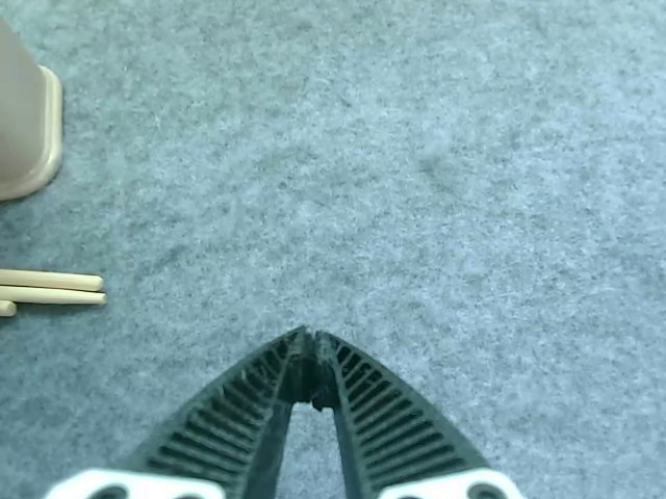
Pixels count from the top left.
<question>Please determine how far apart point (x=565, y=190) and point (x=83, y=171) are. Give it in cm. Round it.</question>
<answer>About 20 cm.</answer>
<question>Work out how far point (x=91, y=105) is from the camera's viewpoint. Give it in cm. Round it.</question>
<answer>About 22 cm.</answer>
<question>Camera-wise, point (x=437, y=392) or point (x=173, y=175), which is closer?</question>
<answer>Point (x=437, y=392).</answer>
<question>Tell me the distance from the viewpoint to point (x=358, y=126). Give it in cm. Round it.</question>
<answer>About 21 cm.</answer>
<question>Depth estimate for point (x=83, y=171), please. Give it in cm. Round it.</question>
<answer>About 20 cm.</answer>
